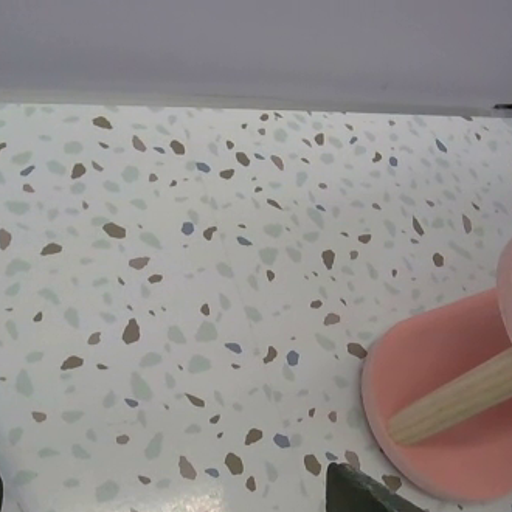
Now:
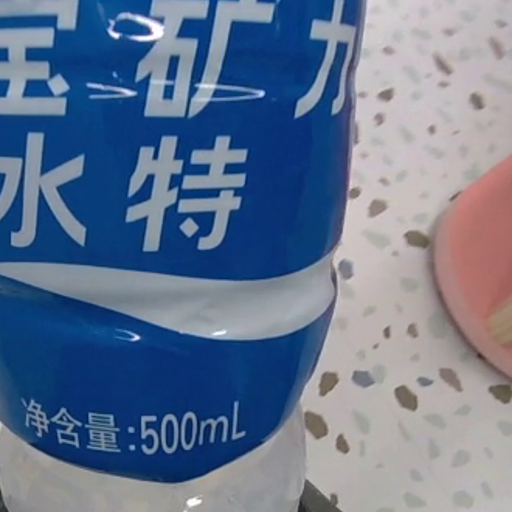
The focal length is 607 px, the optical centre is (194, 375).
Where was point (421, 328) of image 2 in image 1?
[340, 416]
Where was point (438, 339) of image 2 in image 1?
[352, 428]
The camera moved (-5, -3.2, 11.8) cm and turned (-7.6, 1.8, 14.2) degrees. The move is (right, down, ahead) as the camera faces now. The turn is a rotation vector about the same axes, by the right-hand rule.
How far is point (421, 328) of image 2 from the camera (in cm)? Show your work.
Match in image 1: (340, 416)
Lens distortion: small
With the camera's turn undone = (340, 416) rotated by (7.6, -1.8, -14.2) degrees = (316, 302)
Shift in x = 316 − 421 = -105 px
Pixels from centre = 316 − 194 = 122 px
Depth = (focal length × move right − pixels from centre × move ahead) ÷ shift = (607 × (-5) − 122 × 11.8) ÷ (-105) = (-3035 − 1439.6) ÷ (-105) = -4474.6 ÷ (-105) = 42.6 cm
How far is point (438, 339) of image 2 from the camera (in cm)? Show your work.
Match in image 1: (352, 428)
Lens distortion: small
With the camera's turn undone = (352, 428) rotated by (7.6, -1.8, -14.2) degrees = (330, 310)
Shift in x = 330 − 438 = -108 px
Pixels from centre = 330 − 194 = 136 px
Depth = (focal length × move right − pixels from centre × move ahead) ÷ shift = (607 × (-5) − 136 × 11.8) ÷ (-108) = (-3035 − 1604.8) ÷ (-108) = -4639.8 ÷ (-108) = 43.0 cm
